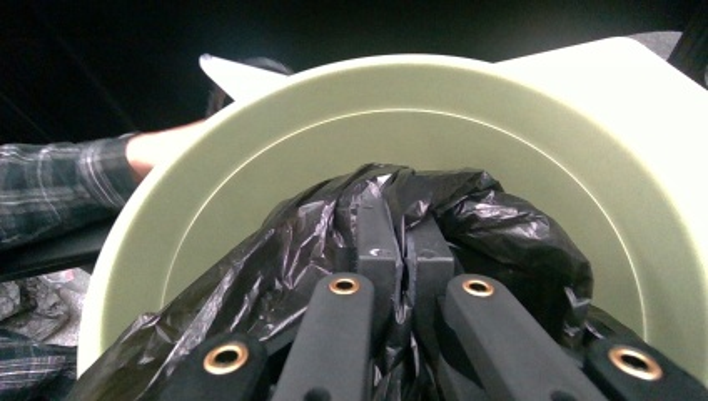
Operator: distance camera point (221, 192)
1) 10.4 centimeters
2) 19.9 centimeters
Robot: 2)
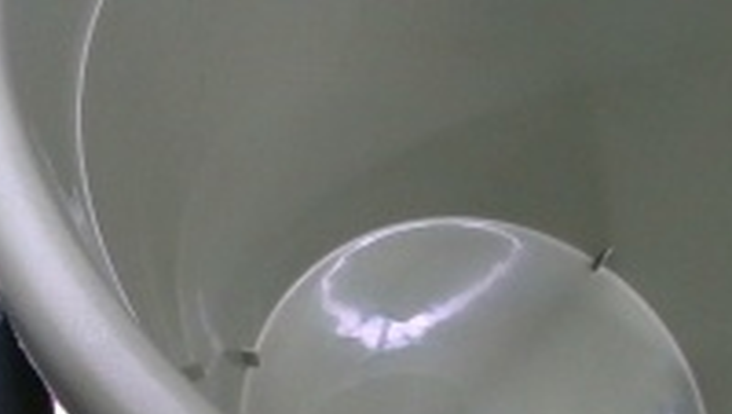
Operator: distance camera point (12, 371)
1) 7.6 centimeters
2) 10.7 centimeters
Robot: 1)
